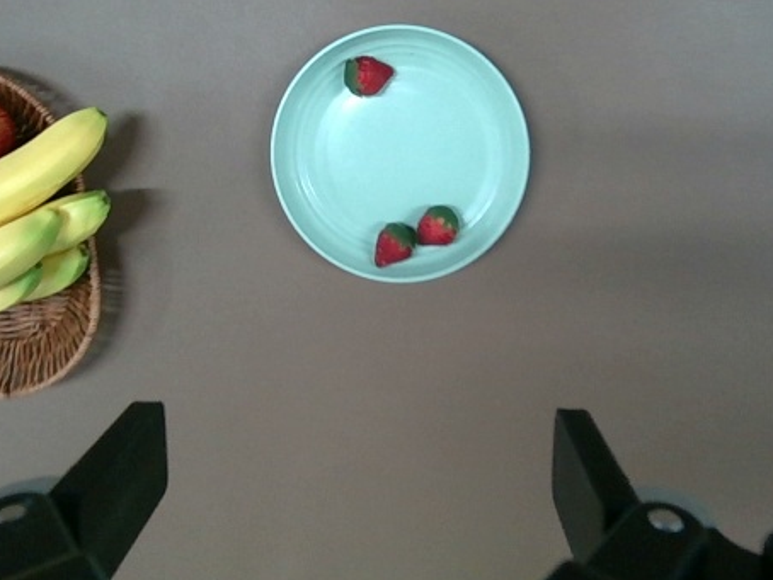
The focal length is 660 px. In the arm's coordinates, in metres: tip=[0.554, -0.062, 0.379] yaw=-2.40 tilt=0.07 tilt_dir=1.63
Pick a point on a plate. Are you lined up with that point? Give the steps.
Plate: at (360, 164)
Spot straight below the gripper: (411, 205)
Gap right in the image: about -0.040 m
Gap up in the image: about 0.034 m
Image right, in the arm's axes = (cos(yaw), sin(yaw)) = (cos(-2.40), sin(-2.40)) = (-0.737, -0.675)
Image up, in the arm's axes = (-sin(yaw), cos(yaw)) = (0.675, -0.737)
Move = gap right * image right + gap up * image up = -0.040 * (-0.737, -0.675) + 0.034 * (0.675, -0.737) = (0.052, 0.002) m
Goal = tip + move = (0.554, -0.062) + (0.052, 0.002) = (0.606, -0.060) m
Distance to move = sqrt(0.052^2 + 0.002^2) = 0.052 m
Lined up (within 0.02 m)? 0.052 >= 0.02, so no
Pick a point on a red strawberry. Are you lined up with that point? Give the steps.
Red strawberry: at (368, 73)
Spot straight below the gripper: (411, 205)
Gap right in the image: about -0.028 m
Gap up in the image: about 0.104 m
Image right, in the arm's axes = (cos(yaw), sin(yaw)) = (cos(-2.40), sin(-2.40)) = (-0.737, -0.675)
Image up, in the arm's axes = (-sin(yaw), cos(yaw)) = (0.675, -0.737)
Move = gap right * image right + gap up * image up = -0.028 * (-0.737, -0.675) + 0.104 * (0.675, -0.737) = (0.091, -0.058) m
Goal = tip + move = (0.554, -0.062) + (0.091, -0.058) = (0.645, -0.120) m
Distance to move = sqrt(0.091^2 + (-0.058)^2) = 0.108 m
Lined up (within 0.02 m)? 0.108 >= 0.02, so no
